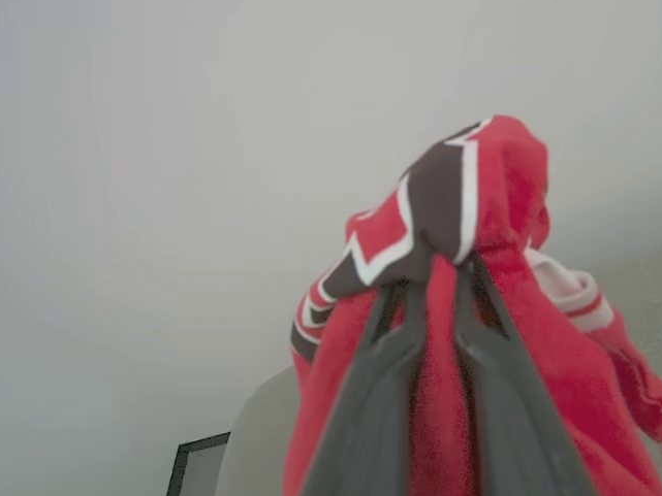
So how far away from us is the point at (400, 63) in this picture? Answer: 40.0 cm
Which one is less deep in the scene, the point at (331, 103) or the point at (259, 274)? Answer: the point at (331, 103)
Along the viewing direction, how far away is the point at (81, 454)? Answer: 77.9 cm
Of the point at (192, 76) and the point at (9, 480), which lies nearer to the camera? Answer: the point at (192, 76)
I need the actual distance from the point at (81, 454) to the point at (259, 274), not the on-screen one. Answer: 39.4 cm
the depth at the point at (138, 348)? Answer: 71.1 cm
